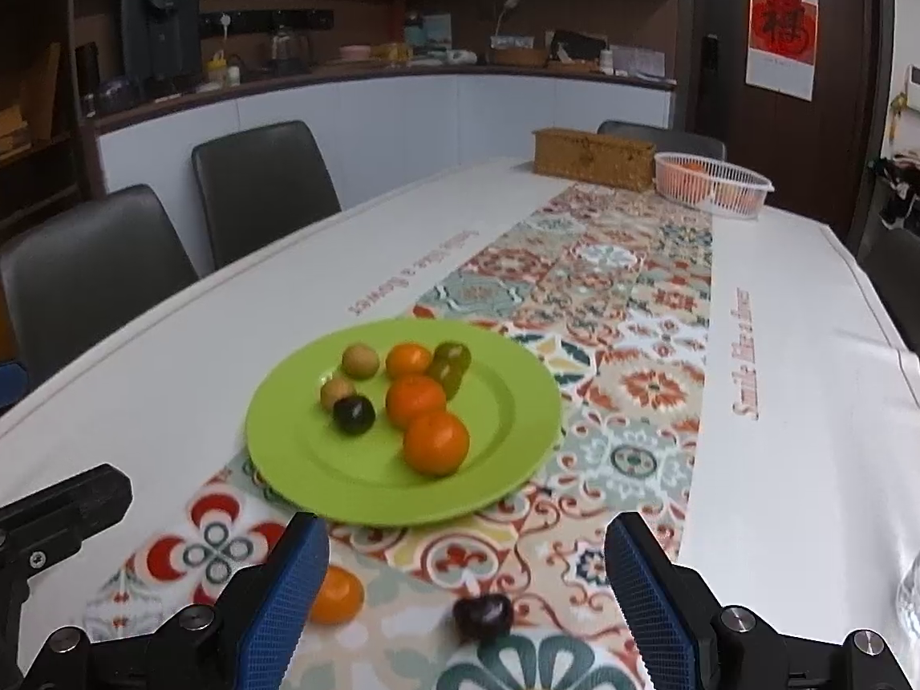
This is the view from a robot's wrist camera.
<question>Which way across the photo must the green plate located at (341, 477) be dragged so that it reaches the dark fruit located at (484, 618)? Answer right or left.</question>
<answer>Right</answer>
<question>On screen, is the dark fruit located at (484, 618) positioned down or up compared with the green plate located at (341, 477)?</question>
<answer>Down</answer>
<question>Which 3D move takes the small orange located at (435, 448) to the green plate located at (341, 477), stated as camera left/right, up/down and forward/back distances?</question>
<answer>Left 0.058 metres, down 0.019 metres, forward 0.006 metres</answer>
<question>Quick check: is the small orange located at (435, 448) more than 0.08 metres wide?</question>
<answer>No</answer>
